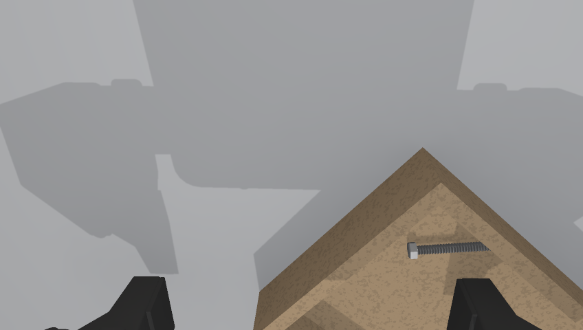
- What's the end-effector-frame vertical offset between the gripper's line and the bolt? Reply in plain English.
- The up/down move of the end effector in its own frame that lines it up with the bolt is 0.02 m up.
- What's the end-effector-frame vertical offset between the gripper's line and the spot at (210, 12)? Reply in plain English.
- The up/down move of the end effector in its own frame that lines it up with the spot at (210, 12) is 0.08 m up.
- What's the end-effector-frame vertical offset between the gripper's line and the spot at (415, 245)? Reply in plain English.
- The up/down move of the end effector in its own frame that lines it up with the spot at (415, 245) is 0.02 m up.
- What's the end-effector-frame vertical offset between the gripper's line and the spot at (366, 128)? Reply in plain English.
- The up/down move of the end effector in its own frame that lines it up with the spot at (366, 128) is 0.05 m up.
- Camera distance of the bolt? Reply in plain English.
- Measured from the camera, the bolt is 0.13 m away.
